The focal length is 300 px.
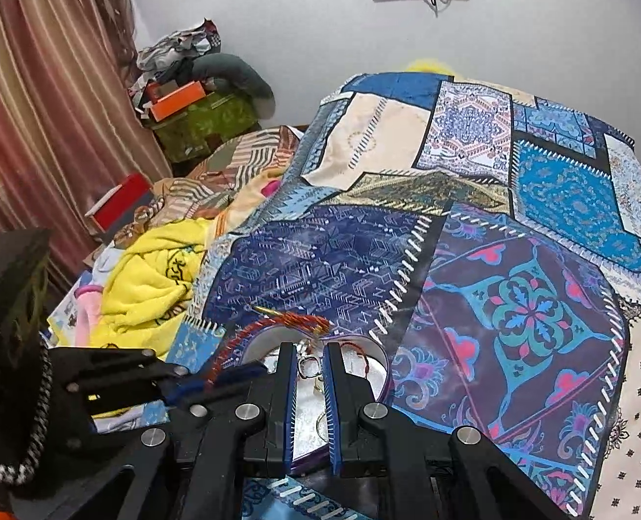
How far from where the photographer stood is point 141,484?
0.044 m

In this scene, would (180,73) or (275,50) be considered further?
(275,50)

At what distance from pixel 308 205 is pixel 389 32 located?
117.8 centimetres

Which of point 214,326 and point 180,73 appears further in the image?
point 180,73

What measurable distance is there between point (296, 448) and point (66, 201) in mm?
1771

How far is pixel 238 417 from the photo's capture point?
0.232 ft

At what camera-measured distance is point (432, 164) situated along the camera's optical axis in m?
0.469

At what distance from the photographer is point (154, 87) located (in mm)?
1231

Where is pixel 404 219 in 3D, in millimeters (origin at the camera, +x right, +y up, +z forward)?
(79, 39, 277)

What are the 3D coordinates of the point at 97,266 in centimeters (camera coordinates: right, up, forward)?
(-65.7, -0.7, 71.7)

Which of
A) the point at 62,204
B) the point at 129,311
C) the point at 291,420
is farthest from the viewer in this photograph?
the point at 62,204

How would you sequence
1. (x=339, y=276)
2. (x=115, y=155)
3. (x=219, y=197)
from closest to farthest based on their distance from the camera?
1. (x=339, y=276)
2. (x=219, y=197)
3. (x=115, y=155)

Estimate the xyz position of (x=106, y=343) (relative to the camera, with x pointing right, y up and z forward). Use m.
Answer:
(-0.341, -0.129, 0.383)

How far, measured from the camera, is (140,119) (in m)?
1.372

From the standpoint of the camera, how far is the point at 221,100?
1.374 m

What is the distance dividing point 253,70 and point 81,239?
1308 mm

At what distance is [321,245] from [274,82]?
1.531m

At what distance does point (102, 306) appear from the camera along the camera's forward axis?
0.443 meters

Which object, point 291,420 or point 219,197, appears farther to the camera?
point 219,197

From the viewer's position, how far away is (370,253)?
10.49 inches

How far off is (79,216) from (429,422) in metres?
1.828

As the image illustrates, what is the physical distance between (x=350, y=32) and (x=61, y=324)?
1.588m

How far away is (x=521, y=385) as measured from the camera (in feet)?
0.536
